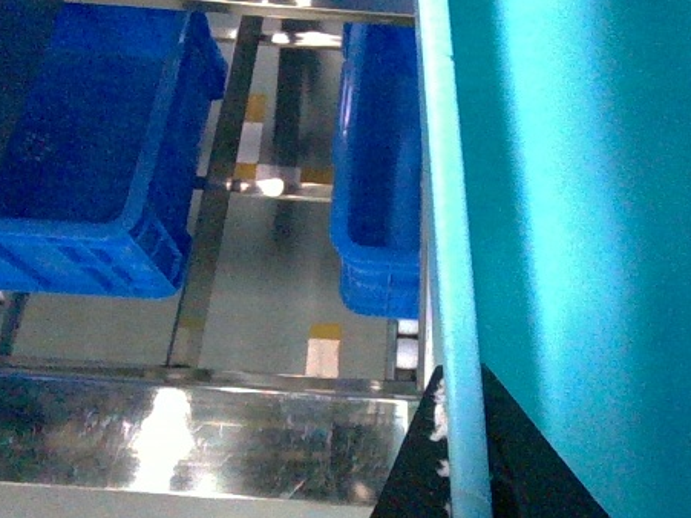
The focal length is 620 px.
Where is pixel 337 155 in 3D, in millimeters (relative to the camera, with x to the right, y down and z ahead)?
(-7, -91, 542)

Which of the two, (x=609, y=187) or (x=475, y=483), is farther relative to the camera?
(x=609, y=187)

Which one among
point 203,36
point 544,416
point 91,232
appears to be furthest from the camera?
point 203,36

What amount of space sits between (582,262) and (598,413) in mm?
41

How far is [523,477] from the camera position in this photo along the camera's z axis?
0.07 meters

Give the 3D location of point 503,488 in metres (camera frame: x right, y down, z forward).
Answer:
(0.019, 0.027, 0.072)

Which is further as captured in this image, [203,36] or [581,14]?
[203,36]

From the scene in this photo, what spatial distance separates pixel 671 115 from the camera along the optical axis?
17.9 centimetres

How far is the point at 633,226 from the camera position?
17.1cm

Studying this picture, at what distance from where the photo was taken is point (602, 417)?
0.515 feet

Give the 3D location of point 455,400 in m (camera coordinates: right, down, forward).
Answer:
(0.013, 0.017, 0.073)

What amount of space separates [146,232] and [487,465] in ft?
1.59

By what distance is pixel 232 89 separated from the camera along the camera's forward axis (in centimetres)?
71.0

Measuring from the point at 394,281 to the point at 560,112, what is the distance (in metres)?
0.34

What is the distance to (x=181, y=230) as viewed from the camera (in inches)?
23.61

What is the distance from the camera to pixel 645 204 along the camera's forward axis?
0.17m

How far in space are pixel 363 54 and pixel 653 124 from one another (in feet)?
1.47

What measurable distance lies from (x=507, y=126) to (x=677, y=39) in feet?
0.21

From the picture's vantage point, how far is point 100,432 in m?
0.21

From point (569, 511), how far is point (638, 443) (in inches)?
4.18

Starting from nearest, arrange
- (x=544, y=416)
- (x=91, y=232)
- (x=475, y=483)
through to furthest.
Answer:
(x=475, y=483), (x=544, y=416), (x=91, y=232)

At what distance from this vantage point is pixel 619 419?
0.16 m

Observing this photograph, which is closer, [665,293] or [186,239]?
[665,293]
